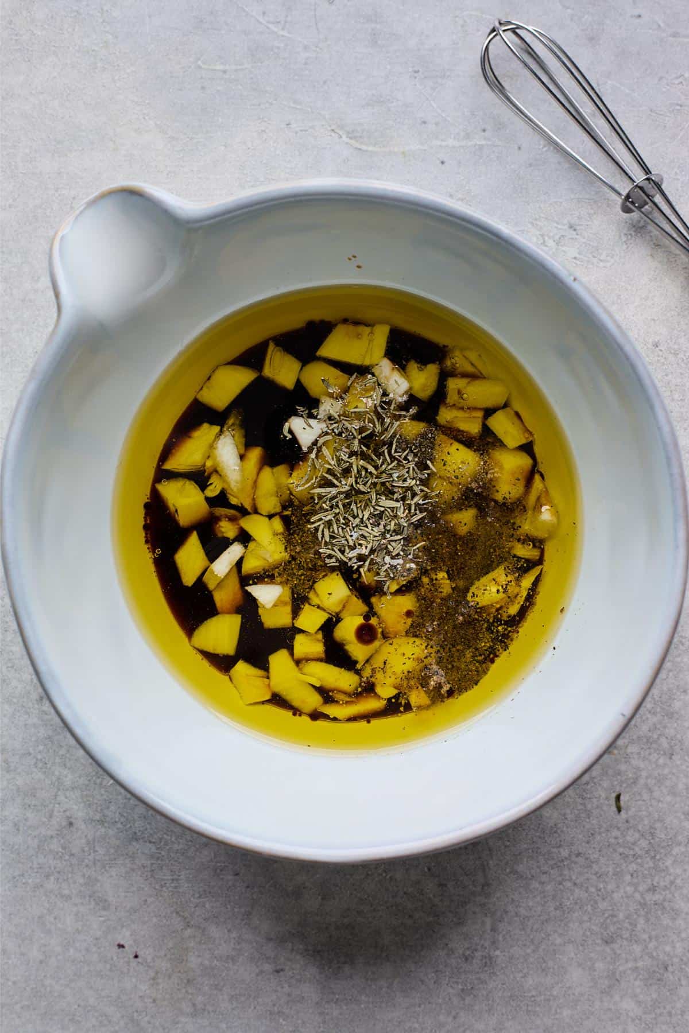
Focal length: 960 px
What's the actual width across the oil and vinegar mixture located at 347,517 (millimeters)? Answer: 153 mm
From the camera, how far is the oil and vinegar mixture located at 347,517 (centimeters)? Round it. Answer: 32 cm
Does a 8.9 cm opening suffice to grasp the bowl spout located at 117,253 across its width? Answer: Yes
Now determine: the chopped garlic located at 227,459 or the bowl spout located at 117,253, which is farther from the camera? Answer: The chopped garlic
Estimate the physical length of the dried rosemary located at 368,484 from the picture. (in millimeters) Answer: 71 mm
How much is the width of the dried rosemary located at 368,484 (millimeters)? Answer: 43 mm
